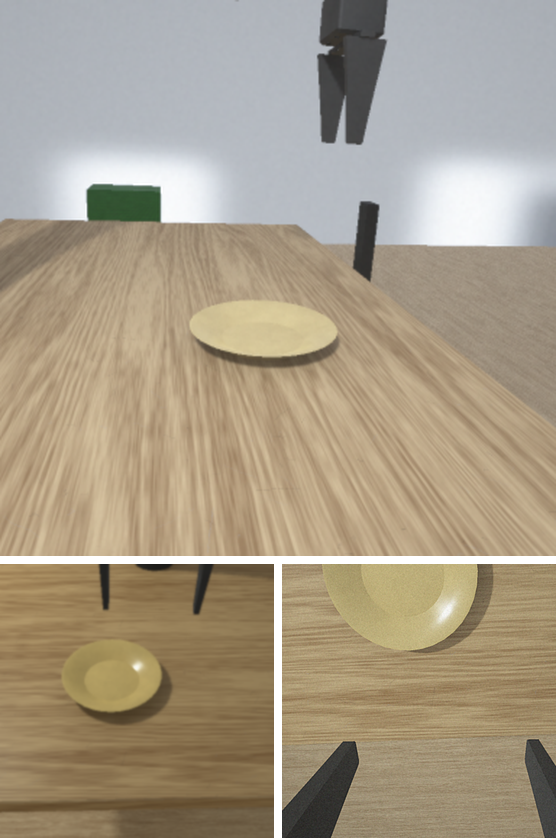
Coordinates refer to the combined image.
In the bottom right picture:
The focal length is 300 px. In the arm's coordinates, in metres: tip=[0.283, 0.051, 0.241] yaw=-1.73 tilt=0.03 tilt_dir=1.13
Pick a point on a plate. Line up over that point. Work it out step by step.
Plate: pixel (402, 600)
Where the gripper would land: (454, 647)
Gap right in the picture ≈ -0.055 m
Gap up in the picture ≈ 0.053 m
Picture right, in the arm's axes = (cos(yaw), sin(yaw)) = (cos(-1.73), sin(-1.73)) = (-0.159, -0.987)
Picture up, in the arm's axes = (-sin(yaw), cos(yaw)) = (0.987, -0.159)
Move = gap right × picture right + gap up × picture up = -0.055 × (-0.159, -0.987) + 0.053 × (0.987, -0.159) = (0.061, 0.046) m
Goal = tip + move = (0.283, 0.051) + (0.061, 0.046) = (0.344, 0.097) m
Length of the move = √(0.061² + 0.046²) = 0.076 m
Lined up to begin with (within 0.02 m)? 0.076 ≥ 0.02, so no
